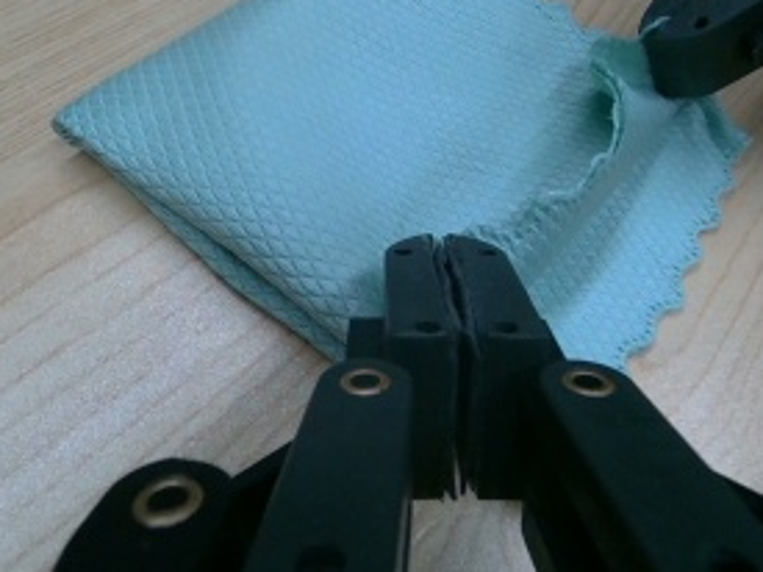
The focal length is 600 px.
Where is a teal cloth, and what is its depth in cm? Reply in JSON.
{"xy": [398, 104], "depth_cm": 14.6}
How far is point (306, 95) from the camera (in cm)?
13.9
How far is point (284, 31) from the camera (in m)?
0.14
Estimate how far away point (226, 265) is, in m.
0.12
